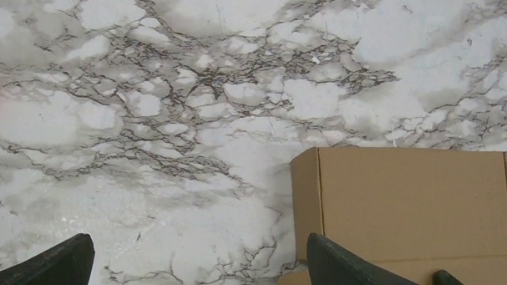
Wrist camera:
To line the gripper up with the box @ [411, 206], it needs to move 167 millimeters to the right.
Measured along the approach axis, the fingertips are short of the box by 99 millimeters.
